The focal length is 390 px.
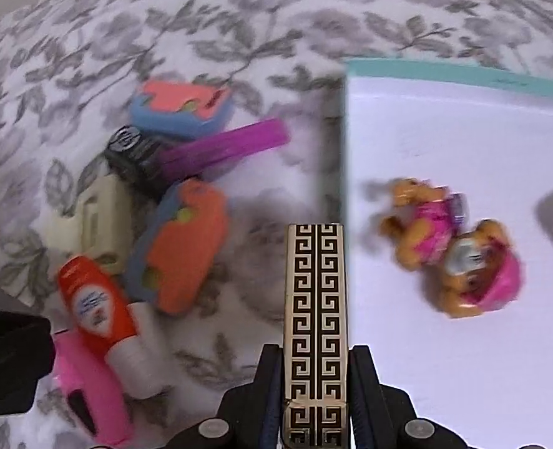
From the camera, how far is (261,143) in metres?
0.230

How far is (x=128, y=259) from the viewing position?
0.195m

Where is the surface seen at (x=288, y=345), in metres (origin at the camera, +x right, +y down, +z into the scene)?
(0.003, 0.037, 0.115)

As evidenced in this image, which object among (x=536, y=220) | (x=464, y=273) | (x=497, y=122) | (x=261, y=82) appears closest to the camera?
(x=464, y=273)

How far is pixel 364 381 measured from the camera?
3.80 inches

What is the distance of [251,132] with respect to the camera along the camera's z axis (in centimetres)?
22.9

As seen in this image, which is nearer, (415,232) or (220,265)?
(415,232)

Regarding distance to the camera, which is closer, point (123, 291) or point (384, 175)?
point (123, 291)

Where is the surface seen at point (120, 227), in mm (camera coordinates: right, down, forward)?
(-87, 0, 203)

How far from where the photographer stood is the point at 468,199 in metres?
0.202

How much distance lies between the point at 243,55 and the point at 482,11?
0.761ft

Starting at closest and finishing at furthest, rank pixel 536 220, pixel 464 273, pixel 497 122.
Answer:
pixel 464 273
pixel 536 220
pixel 497 122

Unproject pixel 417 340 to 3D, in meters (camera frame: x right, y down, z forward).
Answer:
(0.068, 0.056, 0.172)

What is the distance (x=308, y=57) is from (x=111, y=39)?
8.26 inches

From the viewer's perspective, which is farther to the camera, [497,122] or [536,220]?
[497,122]

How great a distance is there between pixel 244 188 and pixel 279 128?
43 millimetres

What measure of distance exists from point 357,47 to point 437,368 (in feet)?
0.782

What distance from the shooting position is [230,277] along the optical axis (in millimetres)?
204

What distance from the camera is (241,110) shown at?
25.9 cm

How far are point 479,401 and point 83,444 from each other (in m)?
0.213

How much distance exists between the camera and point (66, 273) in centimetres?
16.5

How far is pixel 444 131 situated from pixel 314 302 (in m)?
0.165

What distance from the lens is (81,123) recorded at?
281 millimetres
